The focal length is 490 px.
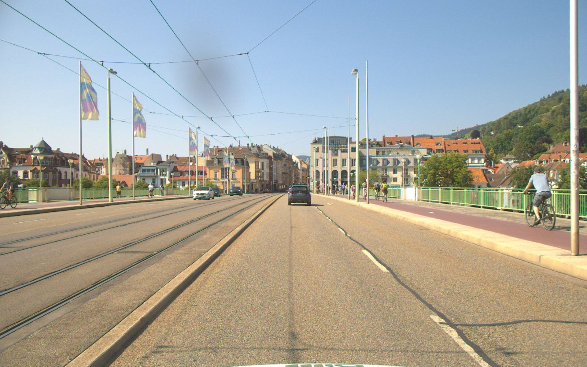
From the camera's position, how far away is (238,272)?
8339mm

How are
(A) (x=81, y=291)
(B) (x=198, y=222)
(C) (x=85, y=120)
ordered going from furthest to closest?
(C) (x=85, y=120)
(B) (x=198, y=222)
(A) (x=81, y=291)

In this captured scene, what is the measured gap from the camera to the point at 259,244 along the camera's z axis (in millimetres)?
12157

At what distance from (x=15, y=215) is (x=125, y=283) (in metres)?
22.6

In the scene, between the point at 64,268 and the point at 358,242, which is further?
the point at 358,242

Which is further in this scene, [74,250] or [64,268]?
[74,250]

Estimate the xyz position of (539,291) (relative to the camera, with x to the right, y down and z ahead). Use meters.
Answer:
(3.54, 1.55, 7.24)

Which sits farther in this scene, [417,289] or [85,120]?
[85,120]

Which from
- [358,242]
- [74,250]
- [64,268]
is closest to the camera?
[64,268]

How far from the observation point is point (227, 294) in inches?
266

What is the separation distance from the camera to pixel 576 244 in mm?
10883

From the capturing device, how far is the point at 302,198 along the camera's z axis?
3592 centimetres

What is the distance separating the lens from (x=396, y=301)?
21.4ft

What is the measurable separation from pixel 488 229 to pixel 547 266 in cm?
527

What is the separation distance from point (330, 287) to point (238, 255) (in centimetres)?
351

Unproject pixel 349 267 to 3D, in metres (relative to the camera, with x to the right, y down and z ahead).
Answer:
(0.94, 1.51, 9.03)

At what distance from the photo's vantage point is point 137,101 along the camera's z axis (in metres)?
48.1

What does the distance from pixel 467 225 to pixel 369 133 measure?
821 inches

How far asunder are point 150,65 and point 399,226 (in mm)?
10367

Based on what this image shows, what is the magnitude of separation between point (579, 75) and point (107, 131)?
127 feet

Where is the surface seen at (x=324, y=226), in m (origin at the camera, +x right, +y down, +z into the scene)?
(0.94, 1.58, 17.63)

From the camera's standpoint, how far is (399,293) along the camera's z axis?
22.9ft

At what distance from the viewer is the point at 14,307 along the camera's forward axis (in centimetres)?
575
